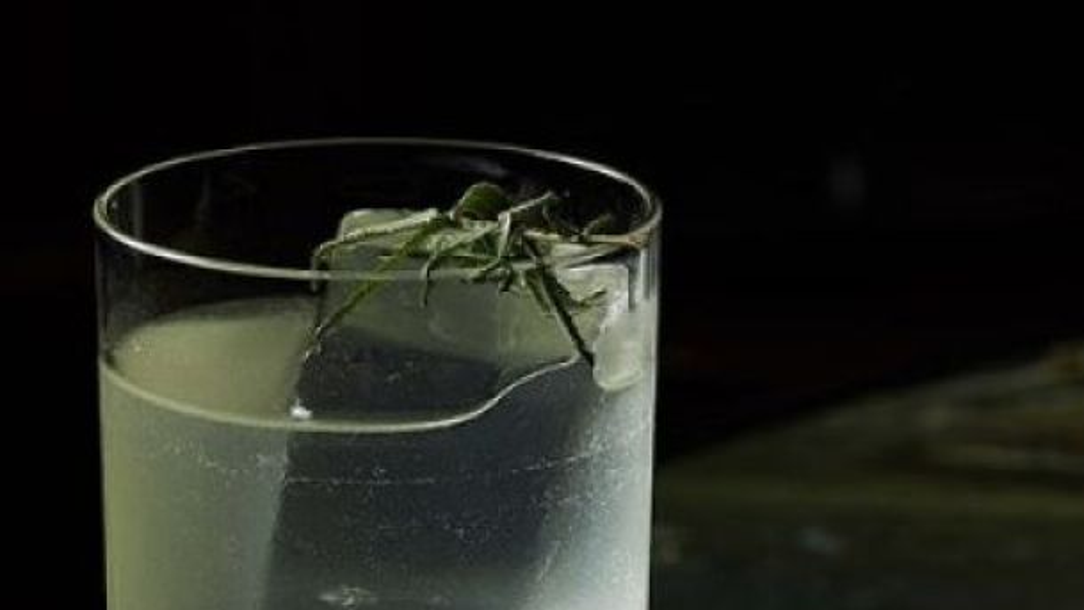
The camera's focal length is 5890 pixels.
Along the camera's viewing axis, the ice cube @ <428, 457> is 661 mm out.
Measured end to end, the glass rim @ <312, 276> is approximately 66 mm.
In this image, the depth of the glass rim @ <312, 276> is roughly 647 mm.
